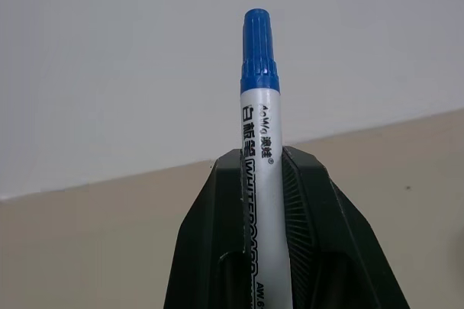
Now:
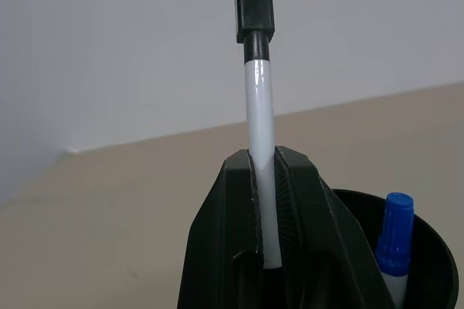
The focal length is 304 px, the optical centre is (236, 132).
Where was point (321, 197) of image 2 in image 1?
on the gripper
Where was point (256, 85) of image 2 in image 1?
moved
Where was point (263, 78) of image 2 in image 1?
moved
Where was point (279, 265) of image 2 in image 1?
on the gripper
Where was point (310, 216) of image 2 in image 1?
on the gripper
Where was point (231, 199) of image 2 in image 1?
on the gripper
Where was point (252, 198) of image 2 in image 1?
on the gripper
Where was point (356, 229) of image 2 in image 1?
on the gripper
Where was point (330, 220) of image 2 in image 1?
on the gripper
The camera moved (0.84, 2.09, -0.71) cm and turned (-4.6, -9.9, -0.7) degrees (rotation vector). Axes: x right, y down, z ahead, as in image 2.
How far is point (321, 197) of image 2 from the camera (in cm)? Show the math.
Same point in image 1: it moves with the camera, so can't triangulate
Depth by eye ≈ 6.7 cm
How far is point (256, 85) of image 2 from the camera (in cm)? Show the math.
Same point in image 1: it moved, so can't triangulate
Depth by eye ≈ 10.2 cm
